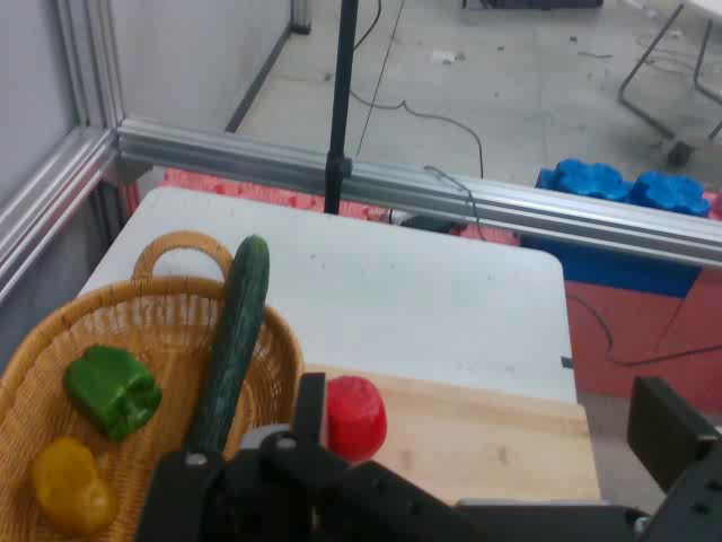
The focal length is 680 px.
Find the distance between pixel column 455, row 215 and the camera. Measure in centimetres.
109.8 cm
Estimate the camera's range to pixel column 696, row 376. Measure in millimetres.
1770 mm
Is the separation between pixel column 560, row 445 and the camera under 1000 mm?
yes
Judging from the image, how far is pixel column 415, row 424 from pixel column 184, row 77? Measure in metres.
1.355 m
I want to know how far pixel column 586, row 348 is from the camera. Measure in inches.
68.3 in
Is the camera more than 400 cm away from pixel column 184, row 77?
no
